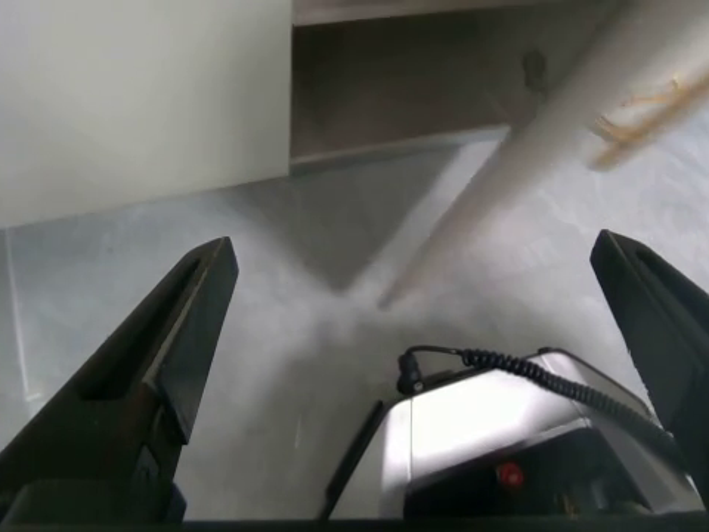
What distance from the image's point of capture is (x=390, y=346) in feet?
2.577

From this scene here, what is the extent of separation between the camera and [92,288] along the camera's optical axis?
2.415ft

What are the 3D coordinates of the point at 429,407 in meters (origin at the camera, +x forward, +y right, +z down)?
(0.538, 0.085, 0.160)

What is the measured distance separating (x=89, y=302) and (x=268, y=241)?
277 mm

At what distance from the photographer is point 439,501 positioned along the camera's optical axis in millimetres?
533

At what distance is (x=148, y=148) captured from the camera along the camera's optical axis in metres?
0.546

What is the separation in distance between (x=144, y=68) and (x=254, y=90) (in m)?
0.108

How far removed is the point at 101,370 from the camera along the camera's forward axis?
3.69 inches

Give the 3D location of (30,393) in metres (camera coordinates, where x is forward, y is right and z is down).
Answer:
(0.695, -0.458, 0.181)

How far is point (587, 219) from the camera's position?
3.005 feet

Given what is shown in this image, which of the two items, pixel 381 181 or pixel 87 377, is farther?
pixel 381 181

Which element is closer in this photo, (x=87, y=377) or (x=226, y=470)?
(x=87, y=377)

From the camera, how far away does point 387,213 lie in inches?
32.84

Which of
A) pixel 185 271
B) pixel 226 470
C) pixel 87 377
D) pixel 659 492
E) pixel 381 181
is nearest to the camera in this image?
pixel 87 377

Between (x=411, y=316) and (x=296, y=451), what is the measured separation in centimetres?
27.8

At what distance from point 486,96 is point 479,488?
579 mm

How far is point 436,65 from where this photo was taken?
77.7 cm

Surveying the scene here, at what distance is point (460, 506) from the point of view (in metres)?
0.536

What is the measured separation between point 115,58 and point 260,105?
15.0cm

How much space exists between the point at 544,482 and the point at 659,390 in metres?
0.519

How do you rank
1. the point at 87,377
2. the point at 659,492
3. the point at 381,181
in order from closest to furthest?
the point at 87,377 < the point at 659,492 < the point at 381,181

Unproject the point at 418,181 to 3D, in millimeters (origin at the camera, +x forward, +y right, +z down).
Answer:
(856, 115, -151)

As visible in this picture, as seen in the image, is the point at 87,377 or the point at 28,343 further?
the point at 28,343
